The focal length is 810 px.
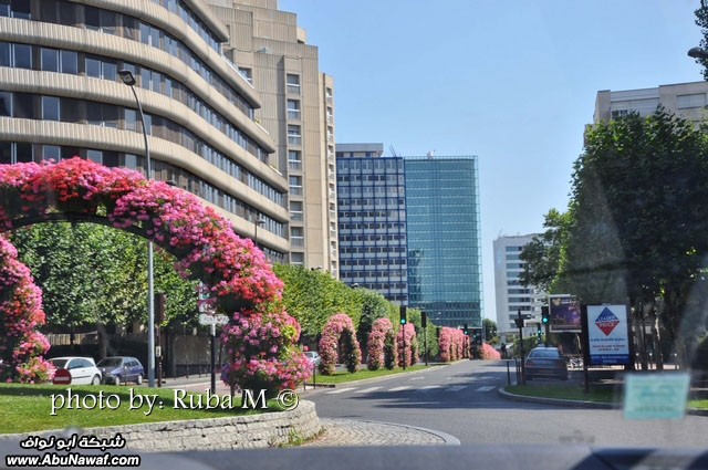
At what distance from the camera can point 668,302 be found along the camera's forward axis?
27.5 metres

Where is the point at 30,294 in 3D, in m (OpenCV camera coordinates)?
(-6.58, 1.22, 16.39)

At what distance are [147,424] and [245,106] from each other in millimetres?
57372

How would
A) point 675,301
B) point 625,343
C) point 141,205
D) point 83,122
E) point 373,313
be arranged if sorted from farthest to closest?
point 373,313 → point 83,122 → point 675,301 → point 625,343 → point 141,205

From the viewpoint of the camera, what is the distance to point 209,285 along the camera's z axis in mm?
13344

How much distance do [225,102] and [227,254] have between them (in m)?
46.8

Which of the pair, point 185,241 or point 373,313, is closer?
point 185,241

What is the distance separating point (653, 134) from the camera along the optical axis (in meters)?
26.0

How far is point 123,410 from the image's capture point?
1096cm

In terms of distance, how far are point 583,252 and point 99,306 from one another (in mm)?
22389

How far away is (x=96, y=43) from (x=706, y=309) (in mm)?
33693

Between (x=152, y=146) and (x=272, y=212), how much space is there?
22.9 meters

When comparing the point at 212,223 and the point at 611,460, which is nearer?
the point at 611,460

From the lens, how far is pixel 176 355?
49656 mm

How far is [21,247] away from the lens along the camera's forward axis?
35.4 meters

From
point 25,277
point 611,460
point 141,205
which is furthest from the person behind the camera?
point 25,277

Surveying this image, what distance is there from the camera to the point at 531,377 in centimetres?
3216

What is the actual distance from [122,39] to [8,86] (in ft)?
23.4

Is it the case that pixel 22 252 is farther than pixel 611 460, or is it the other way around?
pixel 22 252

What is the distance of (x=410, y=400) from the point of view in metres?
22.8

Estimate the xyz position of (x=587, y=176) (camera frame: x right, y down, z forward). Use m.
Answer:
(8.27, -2.07, 28.47)

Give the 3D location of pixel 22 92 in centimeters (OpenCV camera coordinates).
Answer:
(-1743, -751, 4238)

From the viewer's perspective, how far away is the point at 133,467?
2.42 meters
